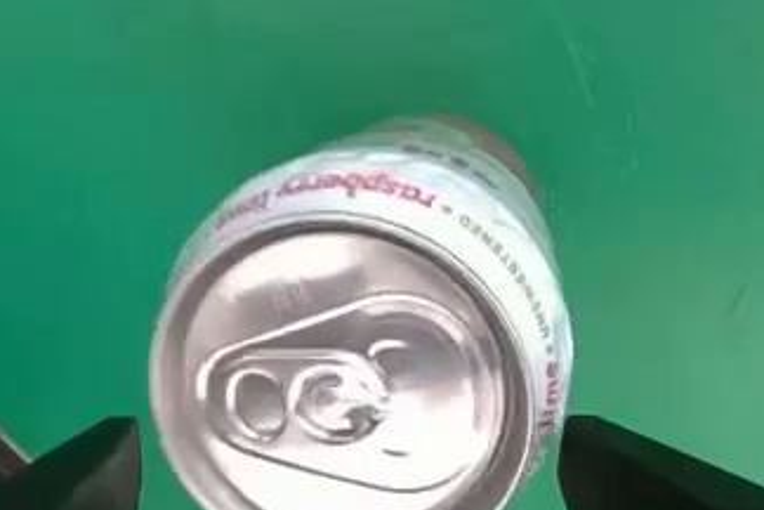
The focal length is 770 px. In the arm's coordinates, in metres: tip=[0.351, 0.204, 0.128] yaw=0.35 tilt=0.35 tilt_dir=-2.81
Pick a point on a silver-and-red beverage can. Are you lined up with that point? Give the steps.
Silver-and-red beverage can: pixel (359, 367)
Where the gripper would land: (373, 450)
Error right in the image ≈ -0.003 m
Error up in the image ≈ 0.012 m
Image right, in the arm's axes = (cos(yaw), sin(yaw)) = (cos(0.35), sin(0.35)) = (0.939, 0.343)
Image up, in the arm's axes = (-sin(yaw), cos(yaw)) = (-0.343, 0.939)
Move = error right * image right + error up * image up = -0.003 * (0.939, 0.343) + 0.012 * (-0.343, 0.939) = (-0.007, 0.010) m
Goal = tip + move = (0.351, 0.204) + (-0.007, 0.010) = (0.344, 0.214) m
Length of the move = sqrt((-0.007)^2 + 0.010^2) = 0.012 m
Lined up (within 0.02 m)? 0.012 < 0.02, so yes
